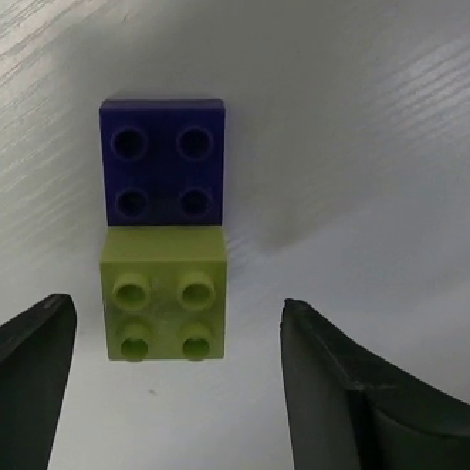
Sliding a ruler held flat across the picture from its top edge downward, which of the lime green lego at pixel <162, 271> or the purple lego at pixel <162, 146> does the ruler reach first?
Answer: the purple lego
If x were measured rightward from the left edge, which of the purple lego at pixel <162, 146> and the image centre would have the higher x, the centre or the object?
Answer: the centre
